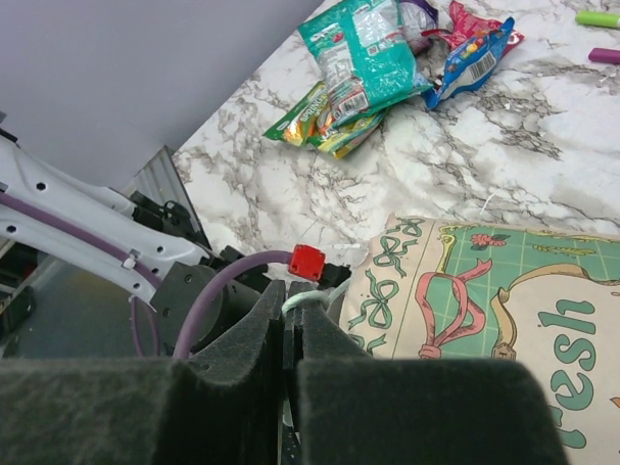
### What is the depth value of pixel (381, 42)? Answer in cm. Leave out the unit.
49.2

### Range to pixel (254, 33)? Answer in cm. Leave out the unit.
75.5

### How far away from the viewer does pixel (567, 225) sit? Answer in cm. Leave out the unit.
35.5

